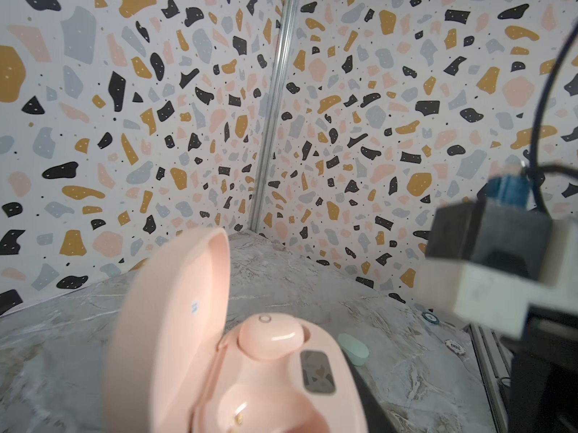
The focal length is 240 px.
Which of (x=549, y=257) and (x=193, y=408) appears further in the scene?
(x=549, y=257)

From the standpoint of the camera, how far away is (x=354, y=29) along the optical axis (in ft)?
2.320

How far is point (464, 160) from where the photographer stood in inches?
25.23

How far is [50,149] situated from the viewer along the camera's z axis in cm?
36.9

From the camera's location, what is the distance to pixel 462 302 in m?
0.093

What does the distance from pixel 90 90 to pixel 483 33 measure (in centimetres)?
82.8

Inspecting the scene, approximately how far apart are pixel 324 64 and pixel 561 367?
80.5 centimetres

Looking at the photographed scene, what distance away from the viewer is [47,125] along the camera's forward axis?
1.174ft

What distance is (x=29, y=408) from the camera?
255 mm

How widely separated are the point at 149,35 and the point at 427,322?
2.779 ft

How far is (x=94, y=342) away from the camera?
347 millimetres

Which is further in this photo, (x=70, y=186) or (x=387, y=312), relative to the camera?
(x=387, y=312)

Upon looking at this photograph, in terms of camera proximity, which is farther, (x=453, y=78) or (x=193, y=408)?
(x=453, y=78)

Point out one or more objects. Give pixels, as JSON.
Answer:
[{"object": "mint case", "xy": [353, 349]}]

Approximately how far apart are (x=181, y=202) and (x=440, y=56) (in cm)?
74.2

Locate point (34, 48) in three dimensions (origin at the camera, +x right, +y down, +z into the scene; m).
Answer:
(-0.350, -0.215, 0.326)

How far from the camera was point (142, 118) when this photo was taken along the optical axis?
0.479 m

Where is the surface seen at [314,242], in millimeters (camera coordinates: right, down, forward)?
(87, 90, 855)
